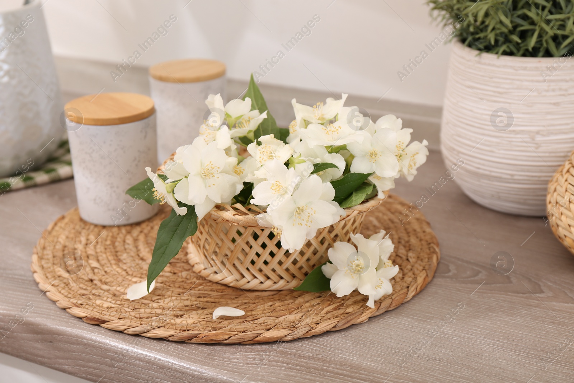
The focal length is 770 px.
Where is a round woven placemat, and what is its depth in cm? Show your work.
Location: (195, 298)
Edge pixels: (34, 278), (424, 284)
Size in the image = √((424 − 34)² + (284 − 278)²) = 390 px
Physical size ≈ 37.0 cm
Depth = focal length × physical size / size in the image = 770 × 37.0 / 390 = 73.1 cm
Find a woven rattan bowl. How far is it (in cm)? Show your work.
Location: (261, 249)
Edge pixels: (189, 252), (357, 232)
Size in the image = √((357 − 189)² + (252 − 232)²) = 169 px
Physical size ≈ 15.6 cm
Depth = focal length × physical size / size in the image = 770 × 15.6 / 169 = 71.1 cm
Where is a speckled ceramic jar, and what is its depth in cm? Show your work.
Location: (112, 155)
Edge pixels: (112, 93), (112, 225)
Size in the image = 225 − 93 = 132 px
Physical size ≈ 14.0 cm
Depth = focal length × physical size / size in the image = 770 × 14.0 / 132 = 81.7 cm
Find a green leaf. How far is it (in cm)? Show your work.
Location: (170, 239)
Edge pixels: (147, 290), (191, 206)
Size in the image = √((191 − 147)² + (290 − 206)²) = 95 px
Physical size ≈ 8.3 cm
Depth = focal length × physical size / size in the image = 770 × 8.3 / 95 = 67.3 cm
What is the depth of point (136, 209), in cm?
84.5
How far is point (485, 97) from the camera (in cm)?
81.3
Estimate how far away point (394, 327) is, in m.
0.693
